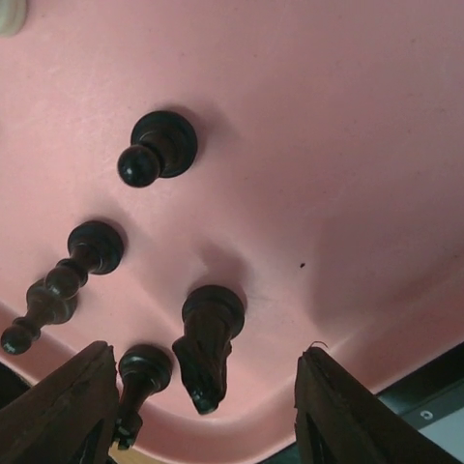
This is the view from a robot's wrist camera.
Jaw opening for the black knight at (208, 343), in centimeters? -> Probably around 1.4 cm.
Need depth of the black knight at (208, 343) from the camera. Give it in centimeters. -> About 9.2 cm.
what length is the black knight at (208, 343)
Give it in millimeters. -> It measures roughly 31 mm.
